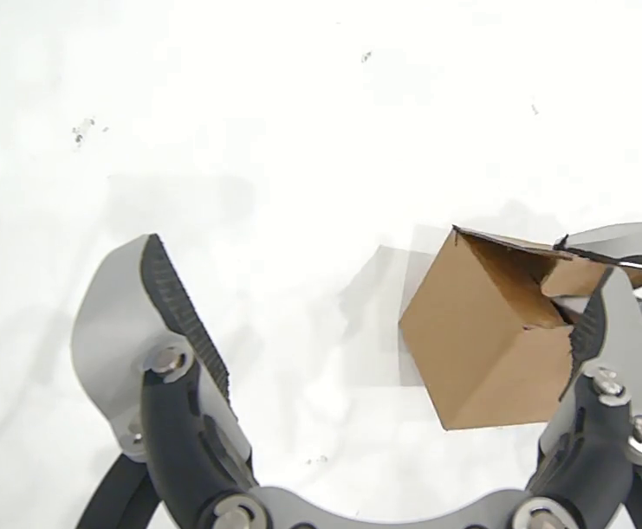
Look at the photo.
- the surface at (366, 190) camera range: 0.272 m
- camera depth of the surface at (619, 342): 0.084 m
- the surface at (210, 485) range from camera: 0.070 m
